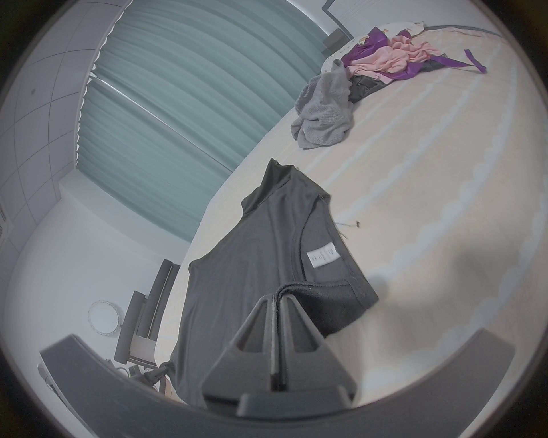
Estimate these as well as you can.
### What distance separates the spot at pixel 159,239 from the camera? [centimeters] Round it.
Somewhere near 204 cm.

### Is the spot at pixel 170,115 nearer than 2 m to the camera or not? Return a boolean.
true

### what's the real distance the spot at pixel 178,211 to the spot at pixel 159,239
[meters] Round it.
approx 0.66 m

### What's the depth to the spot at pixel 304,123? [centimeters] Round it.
27 cm from the camera.

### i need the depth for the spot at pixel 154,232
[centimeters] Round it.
Roughly 203 cm.

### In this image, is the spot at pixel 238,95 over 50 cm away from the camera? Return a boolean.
true

